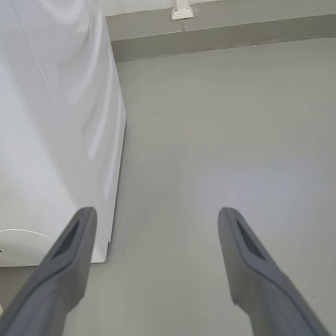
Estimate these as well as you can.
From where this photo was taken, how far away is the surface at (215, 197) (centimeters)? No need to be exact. The depth is 55 cm.
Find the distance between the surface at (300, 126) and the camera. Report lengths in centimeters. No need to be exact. That's 66 cm.
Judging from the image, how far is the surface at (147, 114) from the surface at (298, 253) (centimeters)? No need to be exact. About 45 cm.
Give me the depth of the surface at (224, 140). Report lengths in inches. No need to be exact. 26 in, roughly.
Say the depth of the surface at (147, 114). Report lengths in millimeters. About 749 mm.
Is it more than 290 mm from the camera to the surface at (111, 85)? yes
